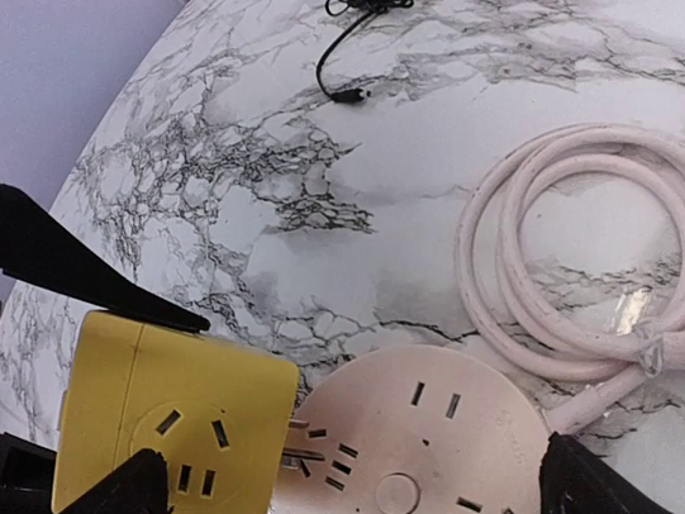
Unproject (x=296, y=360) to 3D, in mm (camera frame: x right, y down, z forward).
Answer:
(-21, 48, 201)

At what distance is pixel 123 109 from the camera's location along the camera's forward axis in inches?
20.44

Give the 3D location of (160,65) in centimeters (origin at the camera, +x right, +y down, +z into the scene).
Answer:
(-24.3, -25.5, 51.0)

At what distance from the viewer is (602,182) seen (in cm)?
15.5

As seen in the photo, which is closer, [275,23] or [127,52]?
[275,23]

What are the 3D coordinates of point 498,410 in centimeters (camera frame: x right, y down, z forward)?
(4.6, 4.5, 11.8)

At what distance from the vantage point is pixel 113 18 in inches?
23.34

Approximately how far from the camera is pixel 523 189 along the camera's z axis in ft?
0.54

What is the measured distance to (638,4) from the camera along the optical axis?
17.2cm

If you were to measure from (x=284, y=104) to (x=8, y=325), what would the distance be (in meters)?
0.51

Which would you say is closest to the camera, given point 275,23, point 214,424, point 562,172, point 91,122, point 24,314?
point 214,424

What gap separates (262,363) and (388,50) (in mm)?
227

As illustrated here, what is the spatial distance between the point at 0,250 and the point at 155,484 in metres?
0.07

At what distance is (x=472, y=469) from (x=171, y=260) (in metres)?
0.25

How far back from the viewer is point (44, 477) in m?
0.10

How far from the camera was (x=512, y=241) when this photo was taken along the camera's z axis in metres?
0.16

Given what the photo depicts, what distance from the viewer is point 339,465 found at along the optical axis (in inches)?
5.38

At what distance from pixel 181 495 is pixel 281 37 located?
0.36 m

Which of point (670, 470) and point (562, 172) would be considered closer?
point (670, 470)

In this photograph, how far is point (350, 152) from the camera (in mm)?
238

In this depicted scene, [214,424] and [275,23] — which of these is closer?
[214,424]

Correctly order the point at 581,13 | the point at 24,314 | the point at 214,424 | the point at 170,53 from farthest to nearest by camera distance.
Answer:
the point at 170,53
the point at 24,314
the point at 581,13
the point at 214,424

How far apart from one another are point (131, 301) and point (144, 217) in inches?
10.32
